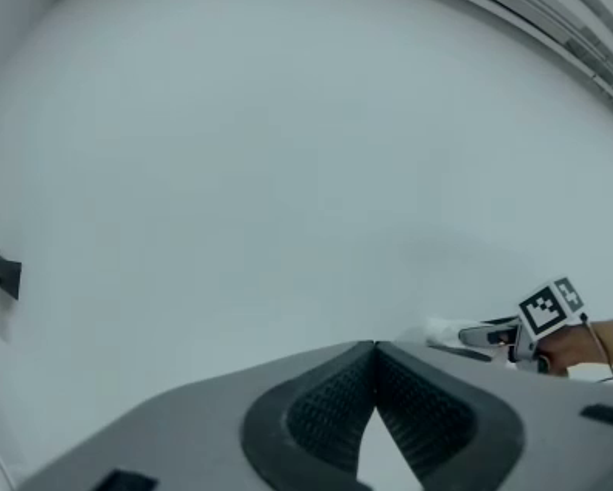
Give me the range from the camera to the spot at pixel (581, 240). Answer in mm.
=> 425
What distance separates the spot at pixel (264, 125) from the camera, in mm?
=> 493
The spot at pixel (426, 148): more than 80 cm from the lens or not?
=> No.
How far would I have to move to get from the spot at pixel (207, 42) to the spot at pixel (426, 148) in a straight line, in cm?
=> 70.4
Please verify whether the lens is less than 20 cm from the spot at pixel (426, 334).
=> No.
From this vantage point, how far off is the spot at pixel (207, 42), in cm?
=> 54.6
